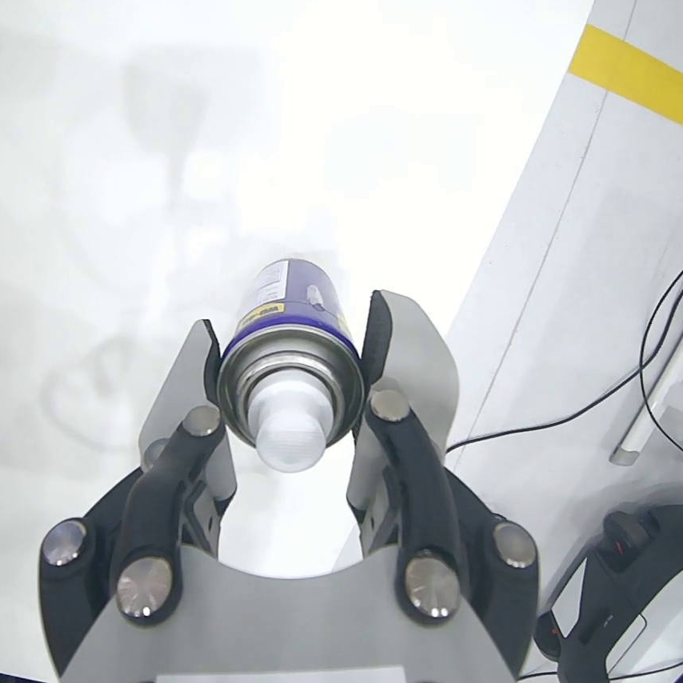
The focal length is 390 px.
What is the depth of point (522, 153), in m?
0.200
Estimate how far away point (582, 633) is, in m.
1.028
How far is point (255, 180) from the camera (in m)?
0.191
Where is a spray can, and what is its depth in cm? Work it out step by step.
Location: (291, 383)
Edges: (218, 390), (353, 344)
Size in the image = √((353 − 218)² + (390 − 344)²) = 143 px
True size ≈ 3.7 cm
Distance = focal length × true size / size in the image = 390 × 3.7 / 143 = 10.1 cm
